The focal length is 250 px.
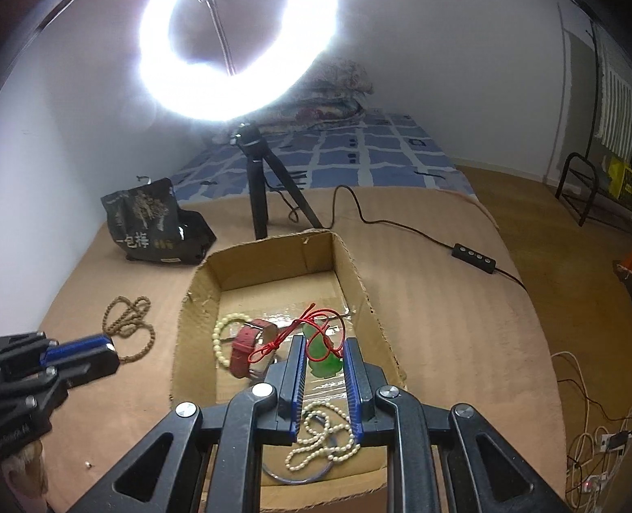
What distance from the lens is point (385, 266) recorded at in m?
0.324

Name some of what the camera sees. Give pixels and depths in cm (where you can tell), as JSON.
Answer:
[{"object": "black tripod", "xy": [260, 186], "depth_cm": 30.6}, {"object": "cream bead bracelet", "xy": [221, 336]}, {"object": "pearl necklace", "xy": [323, 438]}, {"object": "green pendant", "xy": [325, 355], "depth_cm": 12.3}, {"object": "black snack bag", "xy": [156, 223], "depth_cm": 34.7}, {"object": "brown bead necklace", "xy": [130, 320]}]

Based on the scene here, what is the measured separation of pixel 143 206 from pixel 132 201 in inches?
1.25

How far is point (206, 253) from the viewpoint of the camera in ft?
1.295

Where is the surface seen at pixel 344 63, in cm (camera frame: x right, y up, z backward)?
(10.5, 76.8, -76.7)

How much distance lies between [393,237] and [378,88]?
1.266 meters

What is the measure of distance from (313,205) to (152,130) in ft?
2.533

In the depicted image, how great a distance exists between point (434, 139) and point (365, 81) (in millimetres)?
758

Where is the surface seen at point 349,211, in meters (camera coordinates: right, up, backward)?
(0.059, 0.080, -0.435)

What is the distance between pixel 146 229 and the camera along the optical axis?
14.28 inches

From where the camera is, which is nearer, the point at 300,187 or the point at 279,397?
the point at 279,397

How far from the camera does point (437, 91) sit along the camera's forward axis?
110.8 cm

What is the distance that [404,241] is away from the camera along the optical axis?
360 millimetres

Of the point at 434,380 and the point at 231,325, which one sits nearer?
the point at 434,380

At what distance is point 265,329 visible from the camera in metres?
0.213

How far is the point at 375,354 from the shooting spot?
7.76 inches

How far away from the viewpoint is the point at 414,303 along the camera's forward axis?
27.4 centimetres

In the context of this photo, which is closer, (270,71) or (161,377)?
(270,71)
